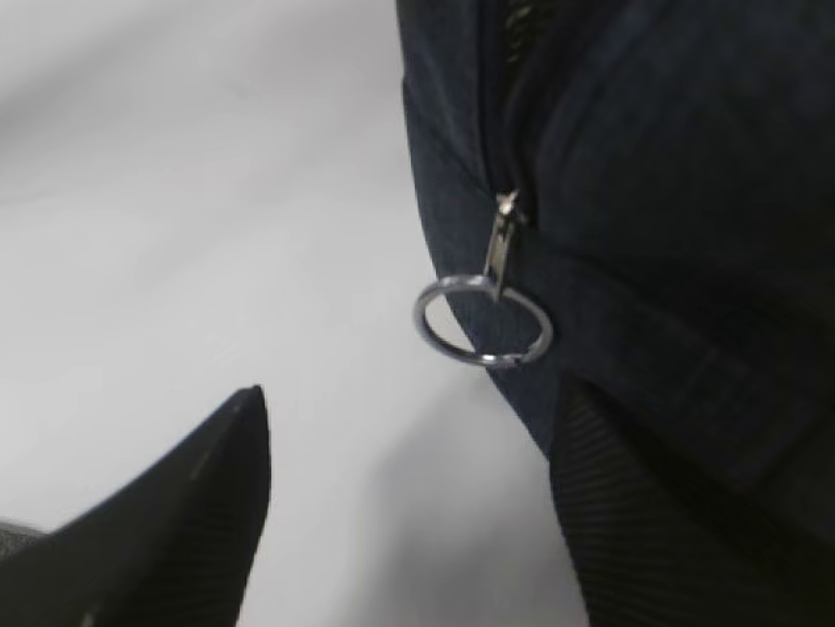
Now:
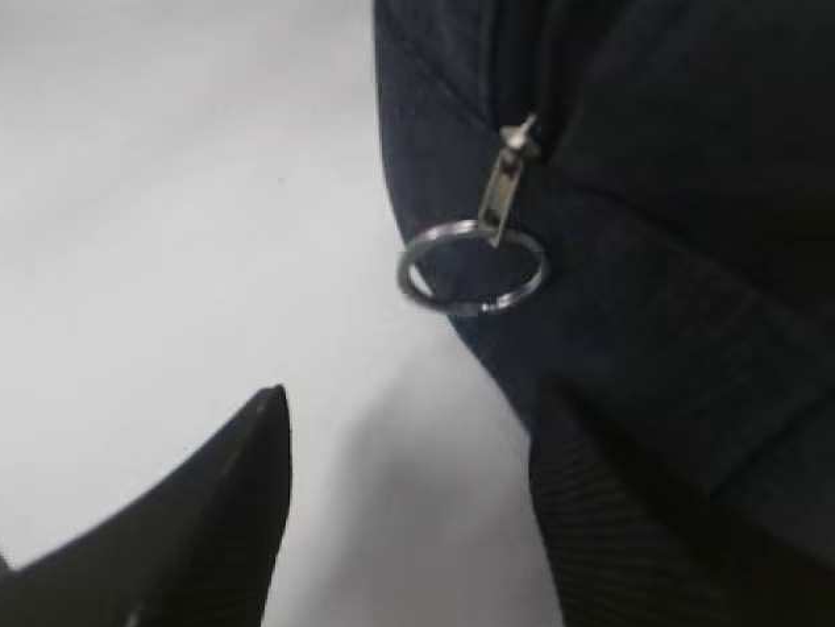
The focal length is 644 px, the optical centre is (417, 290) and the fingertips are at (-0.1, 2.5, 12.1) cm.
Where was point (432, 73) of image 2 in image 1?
[446, 151]
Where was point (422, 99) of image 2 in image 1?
[441, 172]
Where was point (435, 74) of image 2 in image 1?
[448, 152]
